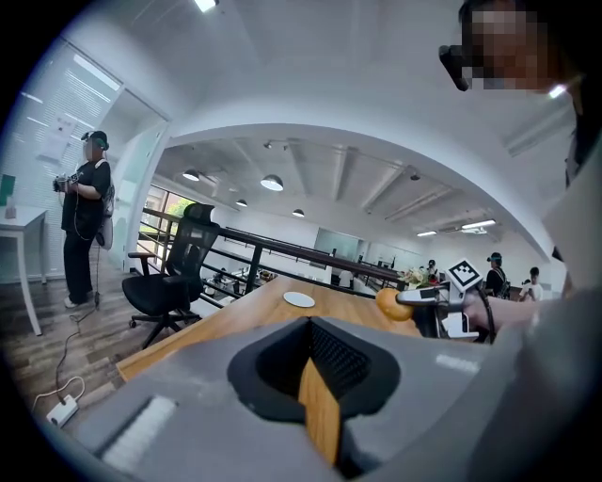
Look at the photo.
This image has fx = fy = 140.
range to the spot at 271,317 = 0.46 m
depth diff the spot at 250,200 - the spot at 244,128 = 5.67 m
camera range to the spot at 295,235 = 6.81 m
viewer distance to the spot at 365,131 = 1.06 m
shallower of the spot at 344,231 and the spot at 254,240 = The spot at 254,240
distance the spot at 344,231 to the spot at 365,131 = 5.59 m
